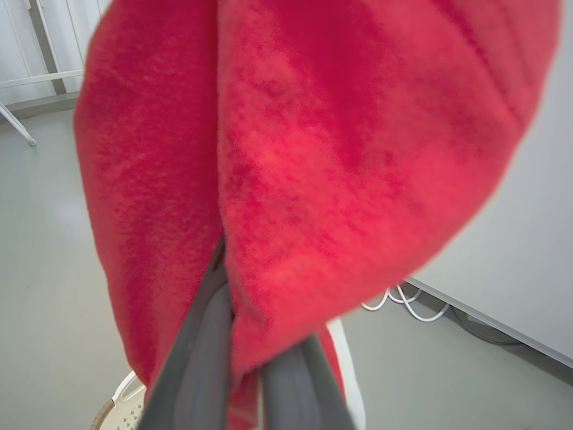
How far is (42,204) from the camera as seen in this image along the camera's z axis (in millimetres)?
1006

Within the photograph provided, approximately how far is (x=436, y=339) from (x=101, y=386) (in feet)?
2.38

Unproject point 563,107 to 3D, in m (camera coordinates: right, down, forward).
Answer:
(0.400, -0.156, 0.450)

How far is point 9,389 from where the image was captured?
1.666ft

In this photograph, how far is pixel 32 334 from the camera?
1.993ft

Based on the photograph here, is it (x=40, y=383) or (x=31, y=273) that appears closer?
(x=40, y=383)

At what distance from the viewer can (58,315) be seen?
65.8cm

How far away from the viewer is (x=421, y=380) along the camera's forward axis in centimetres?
61.4

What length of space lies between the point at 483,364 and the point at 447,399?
5.05 inches

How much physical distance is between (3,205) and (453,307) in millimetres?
1541

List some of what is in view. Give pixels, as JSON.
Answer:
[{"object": "hanging cloth", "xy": [322, 150]}]

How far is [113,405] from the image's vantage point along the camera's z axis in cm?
38.8

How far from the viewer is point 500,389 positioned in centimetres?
61.1

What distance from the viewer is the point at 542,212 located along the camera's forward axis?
1.707 feet

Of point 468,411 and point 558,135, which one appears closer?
point 558,135

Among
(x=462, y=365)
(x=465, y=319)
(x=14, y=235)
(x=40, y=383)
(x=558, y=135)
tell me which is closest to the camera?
(x=558, y=135)

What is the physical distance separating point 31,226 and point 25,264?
22.2 cm

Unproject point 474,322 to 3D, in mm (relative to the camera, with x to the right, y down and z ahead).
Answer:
(431, 249, 721)
